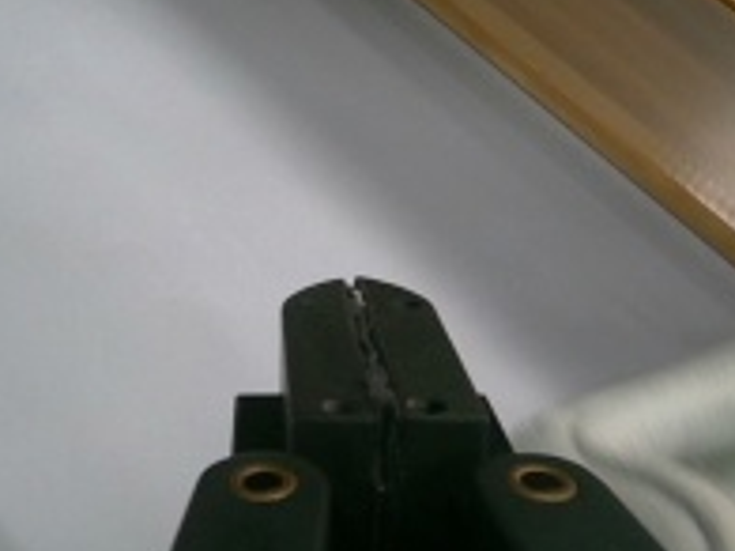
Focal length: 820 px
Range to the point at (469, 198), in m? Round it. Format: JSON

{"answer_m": 0.27}

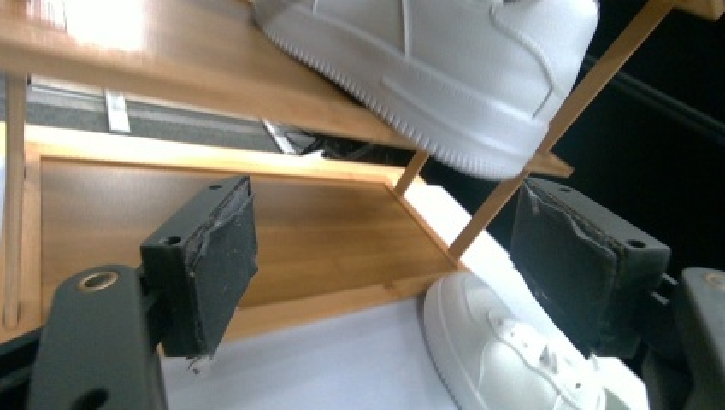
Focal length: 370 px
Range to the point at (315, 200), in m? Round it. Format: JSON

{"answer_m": 0.47}

